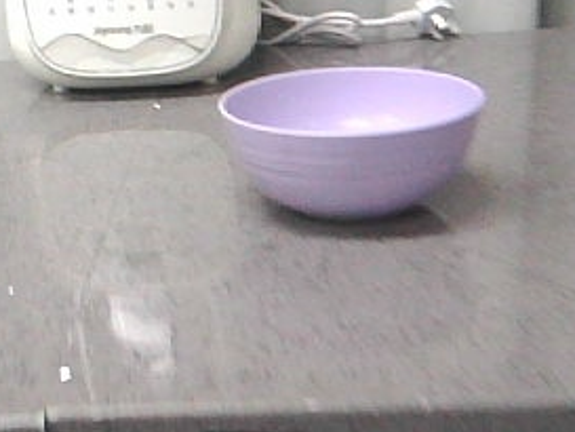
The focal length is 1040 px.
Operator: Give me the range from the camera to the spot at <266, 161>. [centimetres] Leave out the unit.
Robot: 51.4
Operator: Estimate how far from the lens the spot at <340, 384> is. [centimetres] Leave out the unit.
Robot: 38.8
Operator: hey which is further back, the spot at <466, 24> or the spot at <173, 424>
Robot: spot at <466, 24>
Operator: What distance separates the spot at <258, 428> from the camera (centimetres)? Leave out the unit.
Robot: 37.3
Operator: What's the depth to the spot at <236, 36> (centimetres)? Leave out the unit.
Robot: 80.8
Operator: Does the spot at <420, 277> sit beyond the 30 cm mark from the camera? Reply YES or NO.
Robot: YES
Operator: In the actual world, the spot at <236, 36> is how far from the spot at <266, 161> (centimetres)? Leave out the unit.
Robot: 31.5
